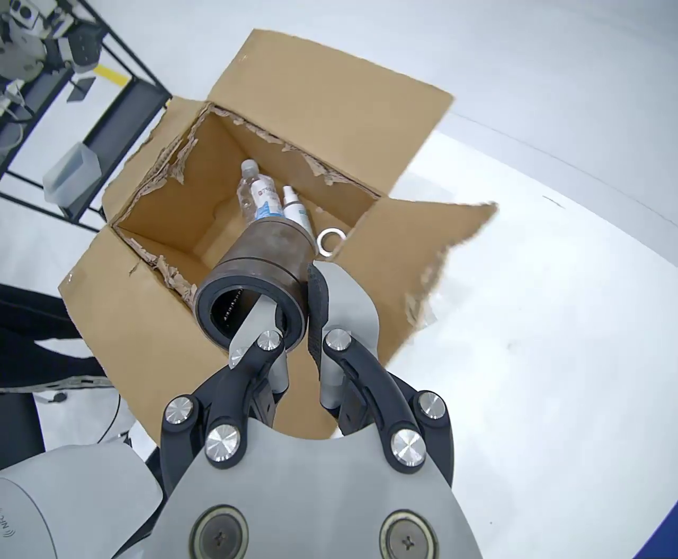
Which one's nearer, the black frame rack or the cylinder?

The cylinder

